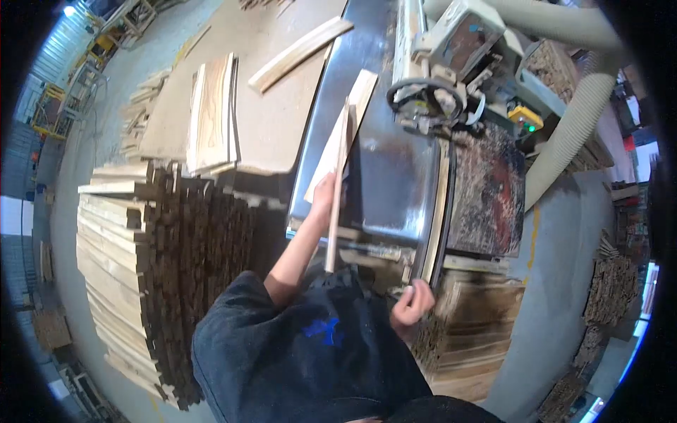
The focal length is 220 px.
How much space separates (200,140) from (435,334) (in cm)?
144.8

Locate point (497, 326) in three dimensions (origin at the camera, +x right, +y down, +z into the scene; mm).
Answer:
(894, 625, 809)

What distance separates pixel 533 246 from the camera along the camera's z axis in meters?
1.29

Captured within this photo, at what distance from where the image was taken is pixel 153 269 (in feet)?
1.46

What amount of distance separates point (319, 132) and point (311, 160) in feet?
0.30

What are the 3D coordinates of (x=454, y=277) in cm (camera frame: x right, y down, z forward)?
(61.1, 33.3, 94.1)

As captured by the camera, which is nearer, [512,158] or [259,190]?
[512,158]

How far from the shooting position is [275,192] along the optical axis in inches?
55.51

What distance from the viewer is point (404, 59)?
0.52 meters

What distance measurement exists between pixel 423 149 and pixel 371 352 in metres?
0.61

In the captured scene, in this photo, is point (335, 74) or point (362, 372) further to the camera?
point (335, 74)

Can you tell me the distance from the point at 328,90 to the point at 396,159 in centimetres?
32.6

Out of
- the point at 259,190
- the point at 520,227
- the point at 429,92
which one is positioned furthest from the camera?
the point at 259,190

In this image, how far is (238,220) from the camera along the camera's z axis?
3.375ft

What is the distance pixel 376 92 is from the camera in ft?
2.13

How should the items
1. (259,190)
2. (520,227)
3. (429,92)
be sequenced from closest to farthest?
(429,92), (520,227), (259,190)

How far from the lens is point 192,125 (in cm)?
62.7

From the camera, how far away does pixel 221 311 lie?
0.19 meters

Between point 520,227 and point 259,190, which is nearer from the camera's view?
point 520,227

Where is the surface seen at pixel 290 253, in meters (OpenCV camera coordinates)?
(-0.096, 0.092, 0.465)

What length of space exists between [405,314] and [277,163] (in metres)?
0.58

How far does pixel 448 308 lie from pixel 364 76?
3.574ft

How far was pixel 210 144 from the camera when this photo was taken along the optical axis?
623mm
